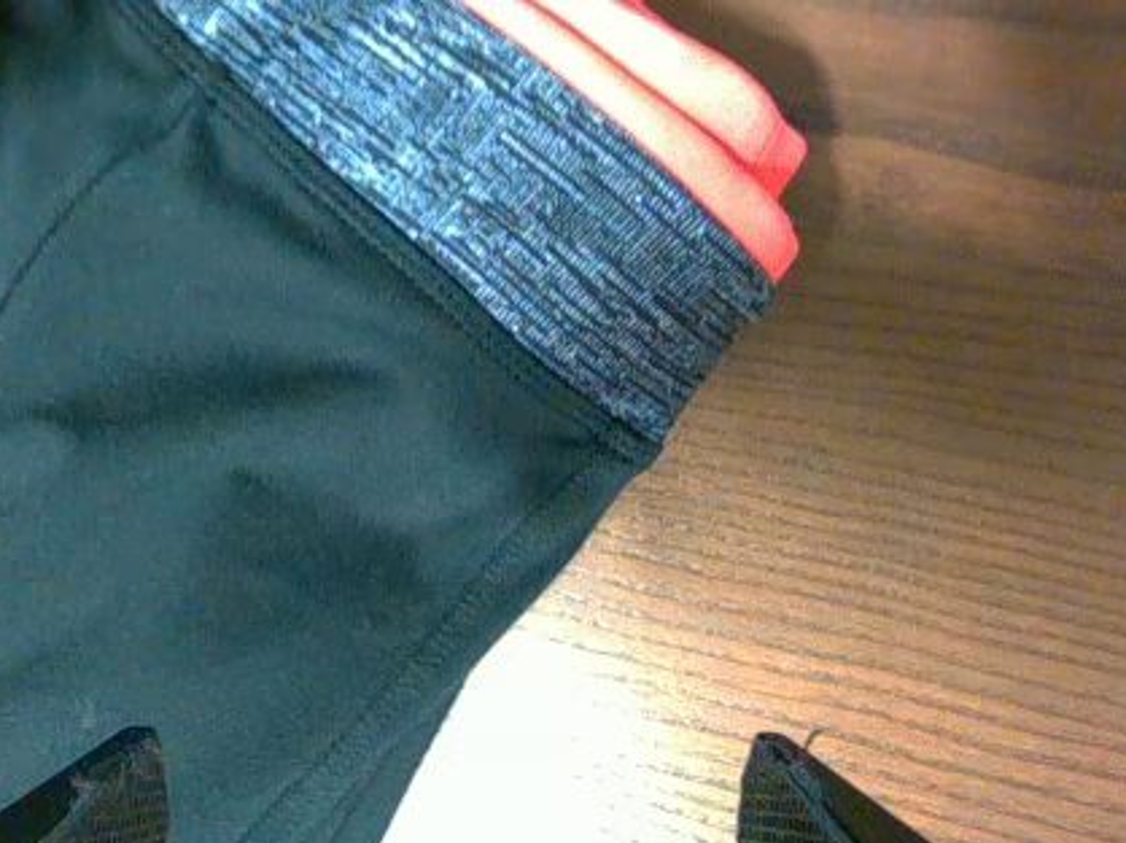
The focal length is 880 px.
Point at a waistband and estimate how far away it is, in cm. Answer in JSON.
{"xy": [513, 184], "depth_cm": 14.9}
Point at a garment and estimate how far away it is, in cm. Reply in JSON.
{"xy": [22, 483], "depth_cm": 20.0}
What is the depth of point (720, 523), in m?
0.19
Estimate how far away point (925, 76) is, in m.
0.18
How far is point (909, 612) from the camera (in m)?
0.18
